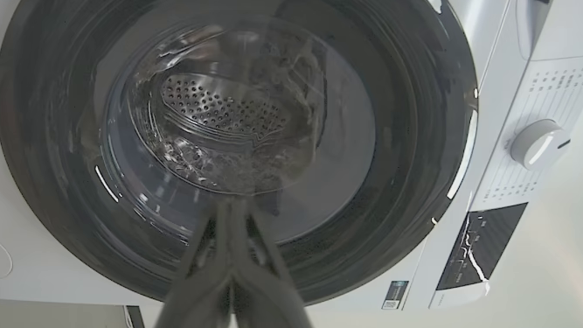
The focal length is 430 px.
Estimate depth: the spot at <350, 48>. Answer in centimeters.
From the viewpoint of this photo, the spot at <350, 48> is 44.2 cm away.
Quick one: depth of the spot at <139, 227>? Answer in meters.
Relative to the camera, the spot at <139, 227> sits at a depth of 0.573 m.
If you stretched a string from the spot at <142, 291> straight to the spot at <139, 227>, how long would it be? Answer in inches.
The estimated distance from the spot at <139, 227> to the spot at <142, 291> is 3.8 in.
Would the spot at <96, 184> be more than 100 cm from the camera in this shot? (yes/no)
no
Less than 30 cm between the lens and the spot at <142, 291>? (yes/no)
no
